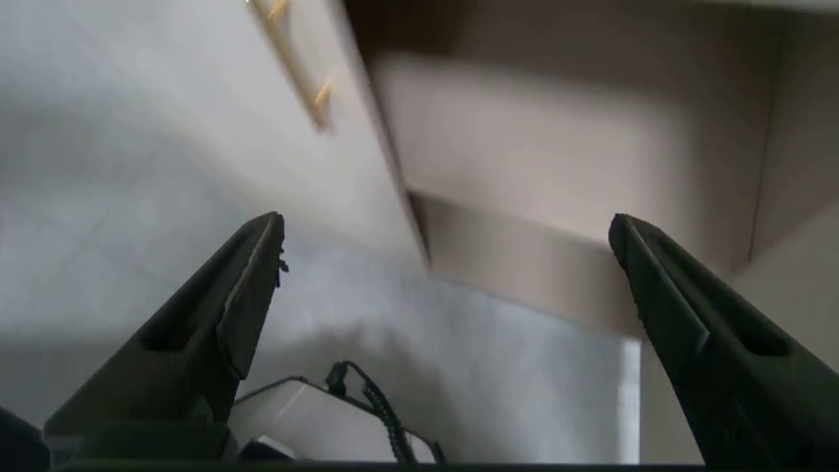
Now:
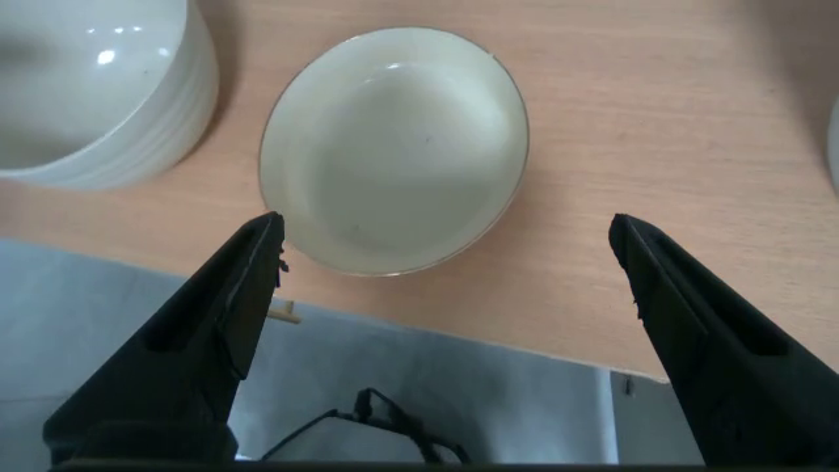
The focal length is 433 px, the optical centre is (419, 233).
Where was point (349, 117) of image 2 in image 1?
out of view
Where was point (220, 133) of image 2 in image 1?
out of view
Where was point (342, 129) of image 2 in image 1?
out of view
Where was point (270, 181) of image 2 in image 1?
out of view
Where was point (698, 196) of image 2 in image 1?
out of view
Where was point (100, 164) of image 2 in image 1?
out of view
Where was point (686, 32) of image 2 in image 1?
out of view
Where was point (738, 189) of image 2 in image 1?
out of view
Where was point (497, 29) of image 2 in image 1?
out of view
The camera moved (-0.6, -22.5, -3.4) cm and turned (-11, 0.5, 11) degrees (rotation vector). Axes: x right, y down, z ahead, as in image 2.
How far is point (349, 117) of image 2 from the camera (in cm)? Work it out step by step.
Match in image 1: out of view, so can't triangulate
Depth ≈ 25.7 cm
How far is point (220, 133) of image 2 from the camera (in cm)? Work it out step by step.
Match in image 1: out of view, so can't triangulate
Depth ≈ 27.5 cm
